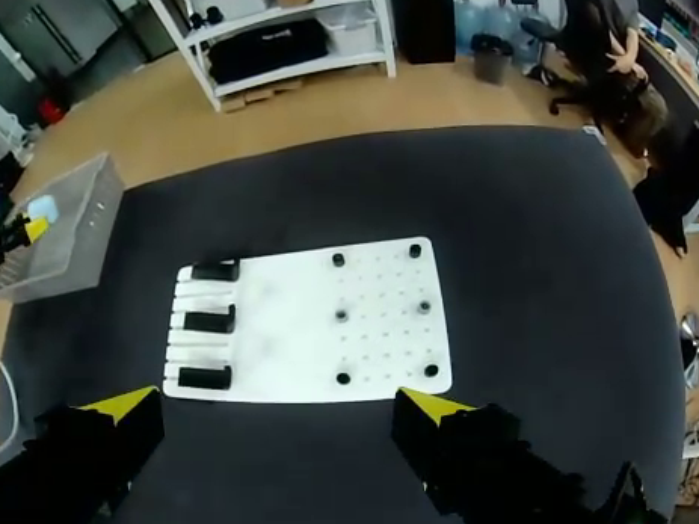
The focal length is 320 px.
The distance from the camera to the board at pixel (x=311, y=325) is 30.8 cm.
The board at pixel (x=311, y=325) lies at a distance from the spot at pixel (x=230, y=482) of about 18.3 cm.
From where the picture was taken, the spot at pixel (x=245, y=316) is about 32.0 cm away.
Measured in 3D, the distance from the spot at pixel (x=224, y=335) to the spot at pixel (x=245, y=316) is 3.1 cm.
